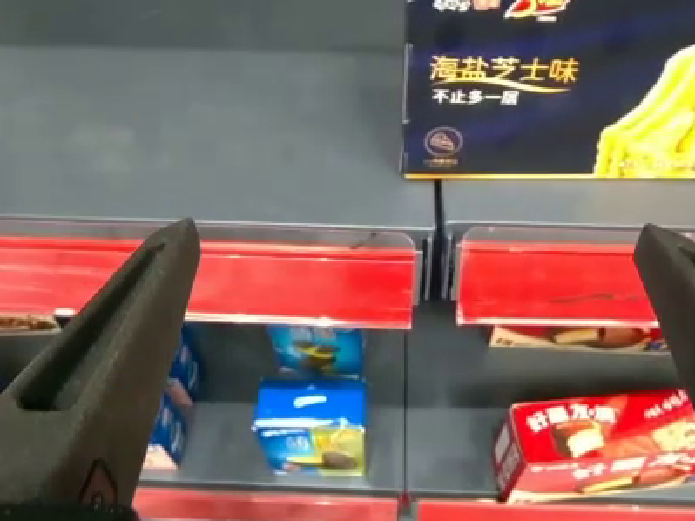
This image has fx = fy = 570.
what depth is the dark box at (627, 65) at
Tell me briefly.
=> It's about 8.3 inches away.
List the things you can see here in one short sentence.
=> There are grey shelves with red edge strips, several snack boxes in blue, red and dark navy, and two dark gripper fingers.
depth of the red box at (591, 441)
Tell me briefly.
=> Estimated at 18.5 inches.
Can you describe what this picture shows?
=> A gripper is facing store-style shelves that hold a few boxes of packaged snacks.
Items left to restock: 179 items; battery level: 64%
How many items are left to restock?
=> There are 179 items left to restock.
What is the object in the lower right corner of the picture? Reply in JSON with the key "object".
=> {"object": "red snack box"}
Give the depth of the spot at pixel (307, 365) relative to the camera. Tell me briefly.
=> 22.1 inches or so.
